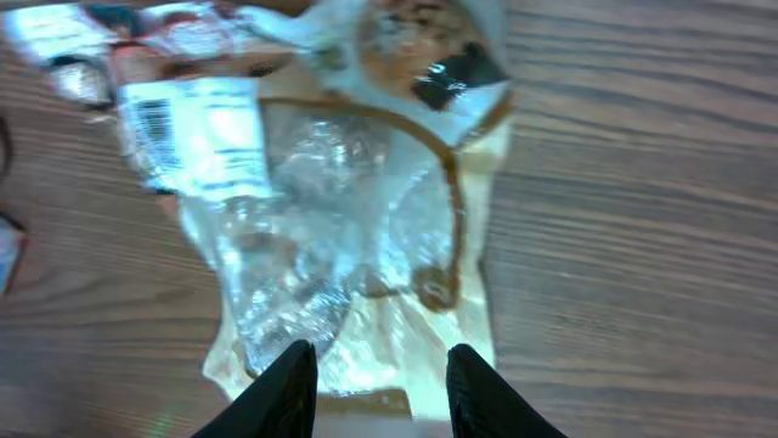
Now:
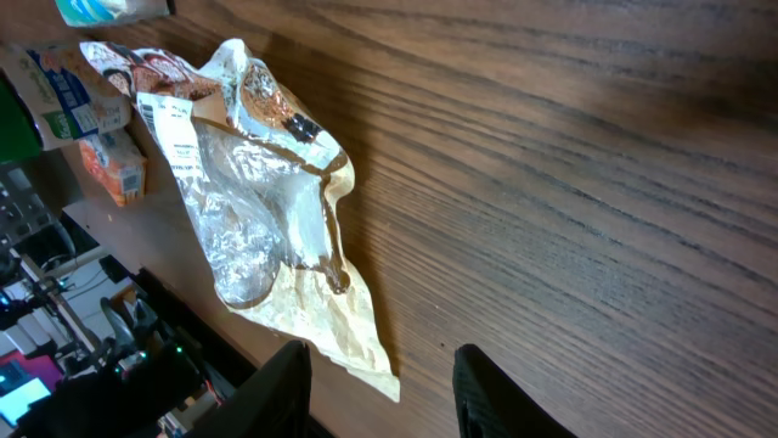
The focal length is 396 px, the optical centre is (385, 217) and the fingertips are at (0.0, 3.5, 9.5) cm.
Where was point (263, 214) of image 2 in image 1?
[341, 230]
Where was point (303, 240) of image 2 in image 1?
[392, 254]
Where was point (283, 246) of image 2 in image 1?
[360, 271]
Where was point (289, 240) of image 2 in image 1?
[373, 259]
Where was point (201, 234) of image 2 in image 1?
[230, 283]
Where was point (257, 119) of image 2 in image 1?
[375, 86]
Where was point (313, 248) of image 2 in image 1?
[406, 262]
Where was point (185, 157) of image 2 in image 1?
[230, 167]
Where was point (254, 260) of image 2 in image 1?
[310, 305]
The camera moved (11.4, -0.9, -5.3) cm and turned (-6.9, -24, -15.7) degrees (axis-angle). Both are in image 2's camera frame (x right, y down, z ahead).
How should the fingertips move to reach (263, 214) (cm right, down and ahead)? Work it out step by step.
In image 1: (341, 230)
Lens distortion: small
Without the rotation = (341, 230) rotated by (6.9, 24, 15.7) degrees = (514, 192)
Disparity in x = 514 − 263 = 251 px
Pixels from centre = 514 − 385 = 129 px
Depth = (focal length × move right − pixels from centre × move ahead) ÷ disparity = (396 × 11.4 − 129 × (-5.3)) ÷ 251 = (4514.4 − (-683.7)) ÷ 251 = 5198.1 ÷ 251 = 20.7 cm
Right of the camera = (x − centre x) × depth ÷ focal length = (263 − 385) × 20.7 ÷ 396 = -6.4 cm
Down from the camera = (y − centre y) × depth ÷ focal length = (214 − 217) × 20.7 ÷ 396 = -0.2 cm
From the fingertips = (right, down, depth) − fingertips = (-6.4, -0.2, 20.7) − (0.0, 3.5, 9.5) = (-6.4, -3.7, 11.2) cm
Between the fingers? no
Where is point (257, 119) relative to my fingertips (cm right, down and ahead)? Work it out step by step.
In image 1: (375, 86)
Lens distortion: small
Without the rotation = (375, 86) rotated by (6.9, 24, 15.7) degrees = (603, 41)
Disparity in x = 603 − 257 = 346 px
Pixels from centre = 603 − 385 = 218 px
Depth = (focal length × move right − pixels from centre × move ahead) ÷ disparity = (396 × 11.4 − 218 × (-5.3)) ÷ 346 = (4514.4 − (-1155.4)) ÷ 346 = 5669.8 ÷ 346 = 16.4 cm
Right of the camera = (x − centre x) × depth ÷ focal length = (257 − 385) × 16.4 ÷ 396 = -5.3 cm
Down from the camera = (y − centre y) × depth ÷ focal length = (119 − 217) × 16.4 ÷ 396 = -4.1 cm
From the fingertips = (right, down, depth) − fingertips = (-5.3, -4.1, 16.4) − (0.0, 3.5, 9.5) = (-5.3, -7.6, 6.9) cm
Between the fingers? no
